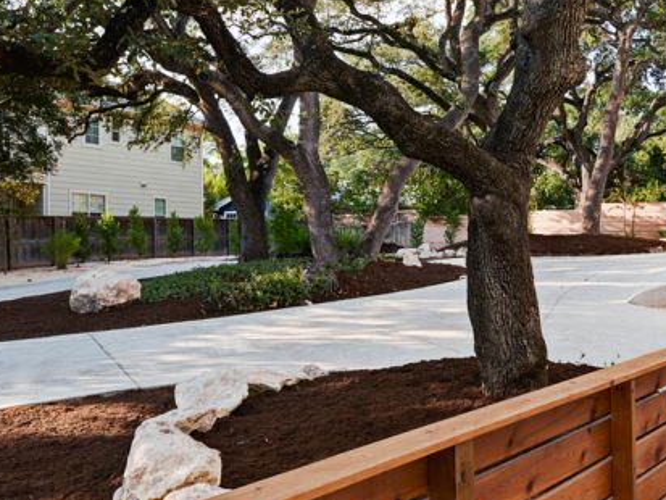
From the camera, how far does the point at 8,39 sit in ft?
15.2

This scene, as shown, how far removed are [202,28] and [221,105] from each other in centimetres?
997

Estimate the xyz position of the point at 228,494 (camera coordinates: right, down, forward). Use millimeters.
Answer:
(-201, 479, 1637)

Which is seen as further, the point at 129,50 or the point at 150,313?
the point at 150,313

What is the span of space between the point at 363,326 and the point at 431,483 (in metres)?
7.15

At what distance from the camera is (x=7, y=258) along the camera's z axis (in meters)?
19.7

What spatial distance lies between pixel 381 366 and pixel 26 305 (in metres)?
6.94

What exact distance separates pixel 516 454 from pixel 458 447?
1.59 feet

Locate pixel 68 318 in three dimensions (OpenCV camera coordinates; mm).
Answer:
(-3313, 872, 10825)

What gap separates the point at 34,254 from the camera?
20532mm

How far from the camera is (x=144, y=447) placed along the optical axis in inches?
178

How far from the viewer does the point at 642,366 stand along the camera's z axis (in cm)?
306

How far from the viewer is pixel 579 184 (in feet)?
76.2

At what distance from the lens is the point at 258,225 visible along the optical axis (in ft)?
50.2

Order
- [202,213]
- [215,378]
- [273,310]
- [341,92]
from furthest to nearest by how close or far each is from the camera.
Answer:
1. [202,213]
2. [273,310]
3. [215,378]
4. [341,92]

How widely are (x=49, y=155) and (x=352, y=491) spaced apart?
63.2 ft

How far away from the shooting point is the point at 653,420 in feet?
10.8

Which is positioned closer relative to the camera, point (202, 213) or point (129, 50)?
point (129, 50)

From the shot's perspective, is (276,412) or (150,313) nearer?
(276,412)

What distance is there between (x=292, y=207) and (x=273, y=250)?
1.06 metres

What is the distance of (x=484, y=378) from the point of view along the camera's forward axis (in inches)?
214

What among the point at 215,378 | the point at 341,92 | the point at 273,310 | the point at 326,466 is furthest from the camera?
the point at 273,310

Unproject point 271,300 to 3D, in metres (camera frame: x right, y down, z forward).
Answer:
(-0.78, 0.67, 10.89)
